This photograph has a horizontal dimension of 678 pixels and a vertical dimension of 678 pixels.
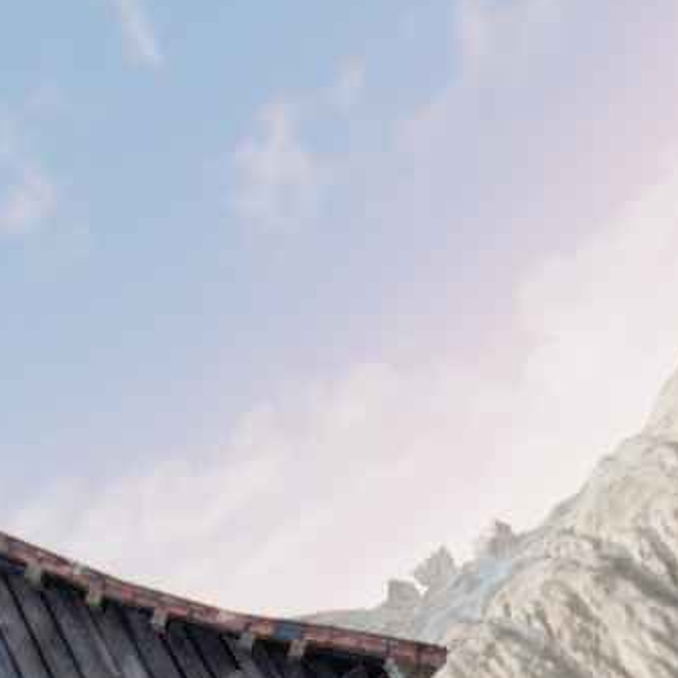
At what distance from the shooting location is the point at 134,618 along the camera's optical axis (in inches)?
167

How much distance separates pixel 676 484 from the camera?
4170 cm

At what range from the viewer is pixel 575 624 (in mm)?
36004

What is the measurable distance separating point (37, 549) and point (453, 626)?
170 feet

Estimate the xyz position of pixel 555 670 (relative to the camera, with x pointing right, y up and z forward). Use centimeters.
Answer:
(1177, -1814, 3395)

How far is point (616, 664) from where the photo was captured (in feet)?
103

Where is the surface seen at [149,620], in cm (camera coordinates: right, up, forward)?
(-126, -189, 424)

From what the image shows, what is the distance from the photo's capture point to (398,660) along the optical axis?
398 cm

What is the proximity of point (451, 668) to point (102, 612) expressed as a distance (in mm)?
42019

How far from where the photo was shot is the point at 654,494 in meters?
43.2

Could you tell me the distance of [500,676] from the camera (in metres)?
36.4

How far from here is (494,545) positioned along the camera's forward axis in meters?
74.1

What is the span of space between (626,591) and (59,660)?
1501 inches

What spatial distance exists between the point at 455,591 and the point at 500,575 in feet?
31.1

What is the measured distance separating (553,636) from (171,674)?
39632 millimetres

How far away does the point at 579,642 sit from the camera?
34.6 meters

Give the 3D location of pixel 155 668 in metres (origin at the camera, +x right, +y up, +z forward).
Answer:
(-1.17, -2.13, 4.05)
